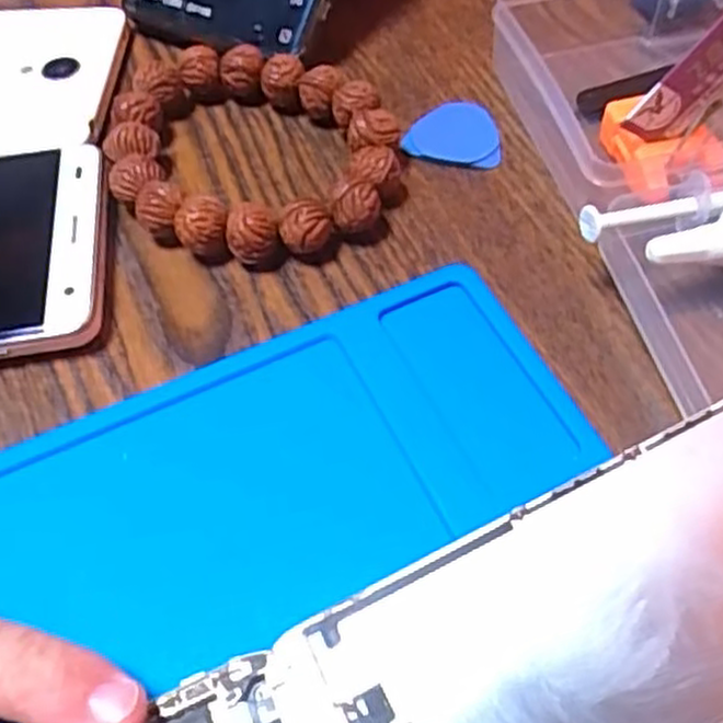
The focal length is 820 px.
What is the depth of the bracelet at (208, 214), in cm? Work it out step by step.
Edges: (105, 155), (399, 157)
True size ≈ 8.7 cm
Apparent size = √((399 - 105)² + (157 - 155)²) = 294 px
Distance from the camera = focal length × true size / apparent size = 820 × 8.7 / 294 = 24.3 cm
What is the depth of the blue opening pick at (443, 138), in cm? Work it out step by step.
Edges: (400, 140), (501, 153)
True size ≈ 3.2 cm
Apparent size = √((501 - 400)² + (153 - 140)²) = 102 px
Distance from the camera = focal length × true size / apparent size = 820 × 3.2 / 102 = 25.7 cm
